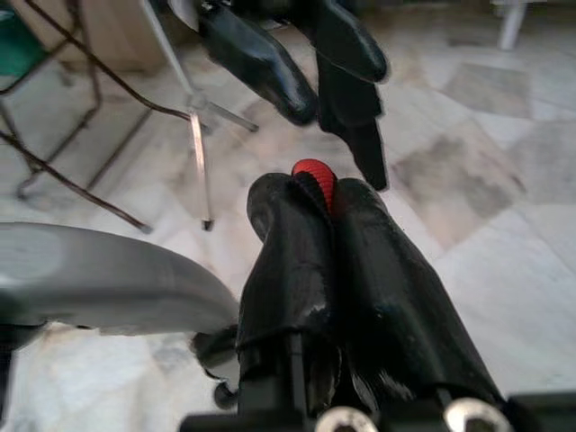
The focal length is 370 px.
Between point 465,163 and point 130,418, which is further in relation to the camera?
point 465,163

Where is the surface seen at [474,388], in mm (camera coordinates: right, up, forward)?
(38, -36, 75)

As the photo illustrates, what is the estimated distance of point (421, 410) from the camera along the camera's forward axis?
0.07m

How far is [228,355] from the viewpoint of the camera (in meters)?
0.48

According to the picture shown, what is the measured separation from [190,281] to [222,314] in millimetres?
78

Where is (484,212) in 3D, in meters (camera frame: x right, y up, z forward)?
(0.524, 0.000, 0.986)

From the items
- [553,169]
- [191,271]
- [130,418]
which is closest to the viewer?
[191,271]

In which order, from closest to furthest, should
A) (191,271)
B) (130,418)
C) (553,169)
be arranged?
(191,271) < (130,418) < (553,169)

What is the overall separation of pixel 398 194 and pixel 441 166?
0.17 metres

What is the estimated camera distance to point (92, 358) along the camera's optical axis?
3.225 ft

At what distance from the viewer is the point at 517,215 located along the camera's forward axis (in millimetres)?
958

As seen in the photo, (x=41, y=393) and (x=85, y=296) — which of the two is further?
(x=41, y=393)

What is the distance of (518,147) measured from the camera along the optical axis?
1.11 meters

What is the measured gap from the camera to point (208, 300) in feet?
1.38

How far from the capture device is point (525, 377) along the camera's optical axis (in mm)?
736

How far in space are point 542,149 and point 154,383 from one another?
125.5 centimetres

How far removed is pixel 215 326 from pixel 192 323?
43 millimetres

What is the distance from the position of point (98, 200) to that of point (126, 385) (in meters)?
0.56

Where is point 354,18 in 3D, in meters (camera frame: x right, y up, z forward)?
(0.034, 0.103, 0.194)

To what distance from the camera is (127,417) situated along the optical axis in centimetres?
85.7

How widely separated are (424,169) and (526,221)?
0.31 meters

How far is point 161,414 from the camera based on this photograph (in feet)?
2.77

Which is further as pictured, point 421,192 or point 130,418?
point 421,192
